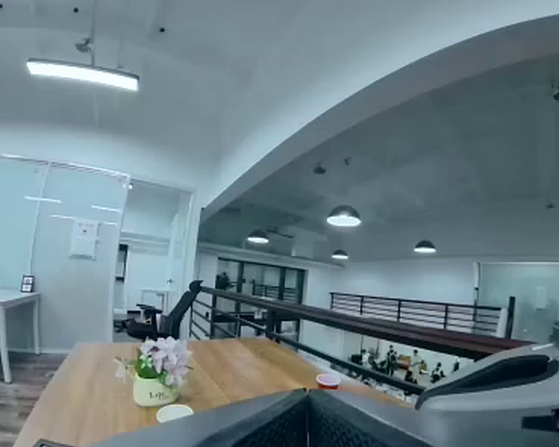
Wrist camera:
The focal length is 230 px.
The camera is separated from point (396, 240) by 5.74 m.
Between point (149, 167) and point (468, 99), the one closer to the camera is point (468, 99).
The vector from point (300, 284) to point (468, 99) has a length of 5.80 m.
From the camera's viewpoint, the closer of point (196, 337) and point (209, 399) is point (209, 399).
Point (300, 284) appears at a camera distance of 6.61 m.
